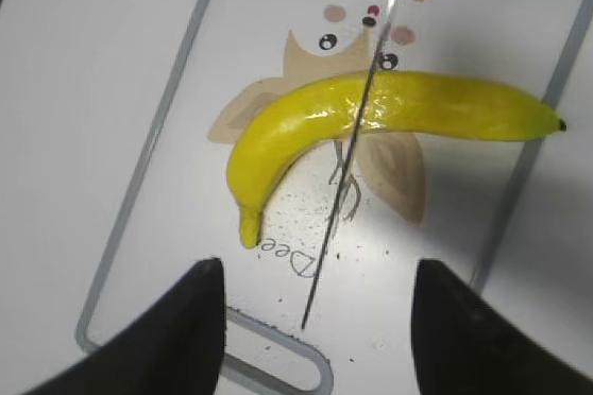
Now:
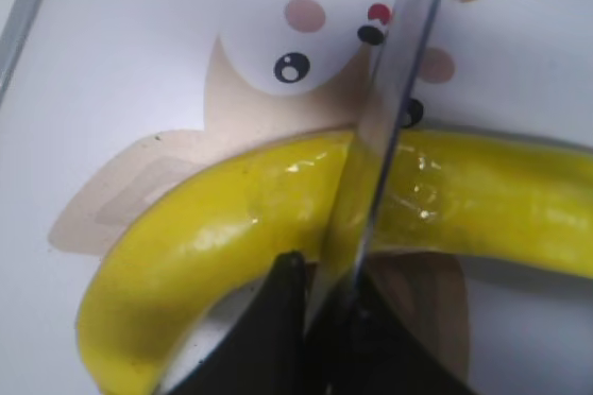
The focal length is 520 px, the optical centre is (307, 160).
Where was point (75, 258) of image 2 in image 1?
[220, 147]
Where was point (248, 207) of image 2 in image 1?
[303, 106]
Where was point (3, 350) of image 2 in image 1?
[185, 197]
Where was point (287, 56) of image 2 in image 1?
[325, 36]
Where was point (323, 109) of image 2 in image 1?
[344, 63]
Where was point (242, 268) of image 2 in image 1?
[301, 136]
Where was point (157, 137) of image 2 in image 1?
[260, 82]
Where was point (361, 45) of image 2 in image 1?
[364, 27]
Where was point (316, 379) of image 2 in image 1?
on the gripper
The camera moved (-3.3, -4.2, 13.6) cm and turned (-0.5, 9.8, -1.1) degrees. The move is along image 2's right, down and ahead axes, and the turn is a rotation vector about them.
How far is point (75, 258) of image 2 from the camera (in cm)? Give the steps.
Match in image 1: (220, 147)
Lens distortion: small
Corrected for the turn = (220, 147) rotated by (0.5, -9.8, 1.1) degrees = (125, 139)
Disparity in y = 139 - 258 = -119 px
Pixels from centre = 139 - 160 = -21 px
Depth = (focal length * move down - pixels from centre * move ahead) / disparity = (520 * (-4.2) - (-21) * 13.6) / (-119) = (-2184 - (-285.6)) / (-119) = -1898.4 / (-119) = 16.0 cm
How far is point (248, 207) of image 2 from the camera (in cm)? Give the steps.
Match in image 1: (303, 106)
Lens distortion: small
Corrected for the turn = (303, 106) rotated by (0.5, -9.8, 1.1) degrees = (214, 100)
Disparity in y = 100 - 207 = -107 px
Pixels from centre = 100 - 160 = -60 px
Depth = (focal length * move down - pixels from centre * move ahead) / disparity = (520 * (-4.2) - (-60) * 13.6) / (-107) = (-2184 - (-816)) / (-107) = -1368 / (-107) = 12.8 cm
